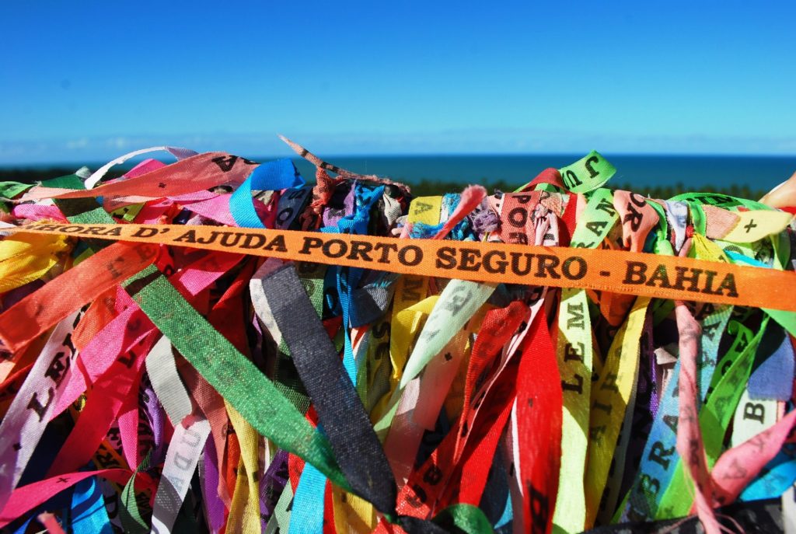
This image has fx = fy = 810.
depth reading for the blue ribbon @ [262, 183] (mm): 248
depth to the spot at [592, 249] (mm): 207
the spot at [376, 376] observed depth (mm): 225
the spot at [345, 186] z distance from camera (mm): 247
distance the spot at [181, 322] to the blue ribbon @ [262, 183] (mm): 52
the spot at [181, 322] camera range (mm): 221
